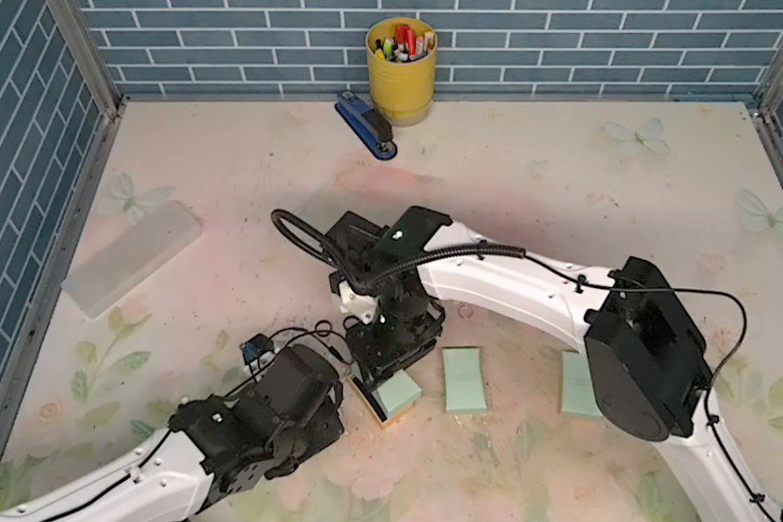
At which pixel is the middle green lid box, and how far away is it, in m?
(464, 371), 0.892 m
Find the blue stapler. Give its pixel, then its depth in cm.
(375, 130), 113.2 cm
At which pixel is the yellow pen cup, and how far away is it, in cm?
(402, 52), 113.7 cm
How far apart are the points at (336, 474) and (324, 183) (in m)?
0.44
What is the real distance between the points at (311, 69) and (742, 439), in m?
0.87
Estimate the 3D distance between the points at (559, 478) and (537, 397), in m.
0.10
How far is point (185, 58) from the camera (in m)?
1.21
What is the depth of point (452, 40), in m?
1.19
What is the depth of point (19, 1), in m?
1.00
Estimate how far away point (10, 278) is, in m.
0.97
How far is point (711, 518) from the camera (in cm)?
64.0
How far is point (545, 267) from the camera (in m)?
0.60
